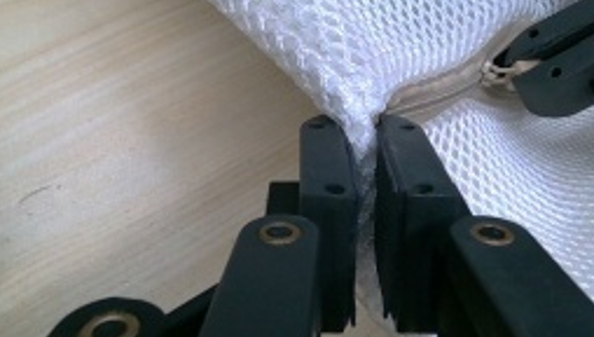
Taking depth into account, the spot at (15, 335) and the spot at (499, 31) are 0.176m apart.
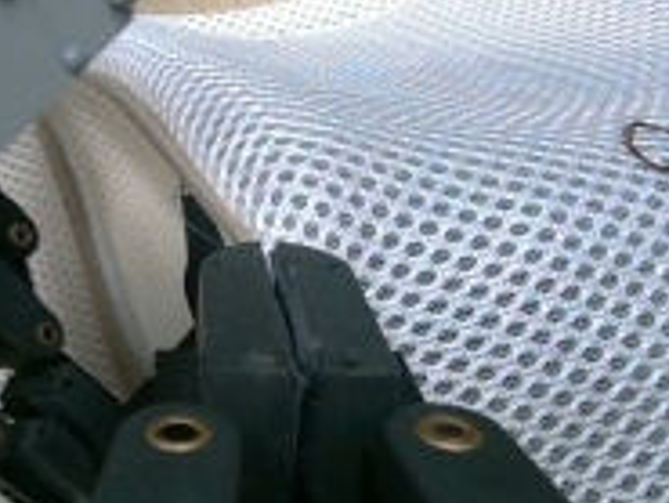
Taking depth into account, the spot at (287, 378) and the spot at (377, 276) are 0.064m apart.
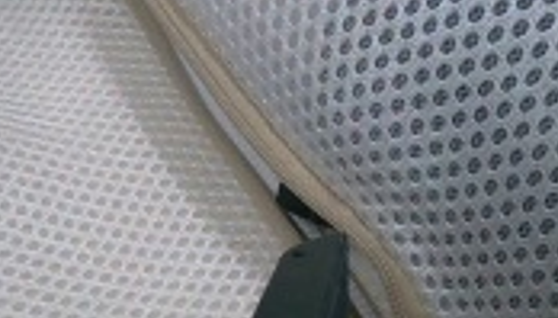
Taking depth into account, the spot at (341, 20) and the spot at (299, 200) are 0.039m apart.
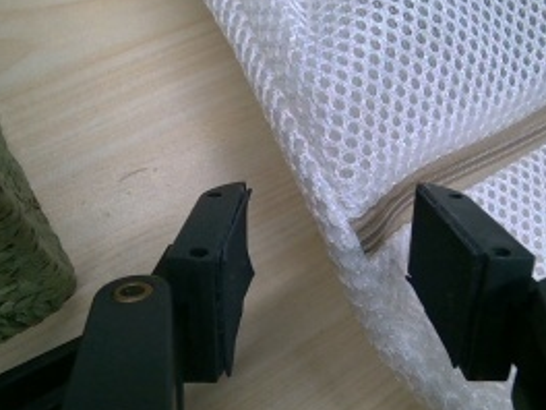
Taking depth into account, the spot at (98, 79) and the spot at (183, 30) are 0.037m apart.
